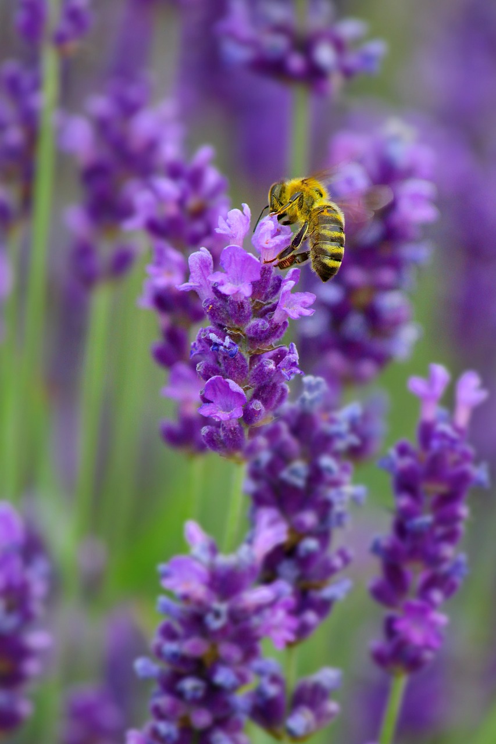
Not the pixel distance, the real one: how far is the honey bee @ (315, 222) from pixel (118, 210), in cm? around 5.3 cm
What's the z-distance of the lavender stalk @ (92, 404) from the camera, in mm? around 245 mm
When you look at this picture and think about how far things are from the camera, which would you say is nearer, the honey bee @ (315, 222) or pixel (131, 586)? the honey bee @ (315, 222)
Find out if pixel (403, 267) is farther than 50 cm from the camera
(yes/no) no
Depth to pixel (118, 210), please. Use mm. around 242 mm
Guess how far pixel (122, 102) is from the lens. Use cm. around 24.2 cm
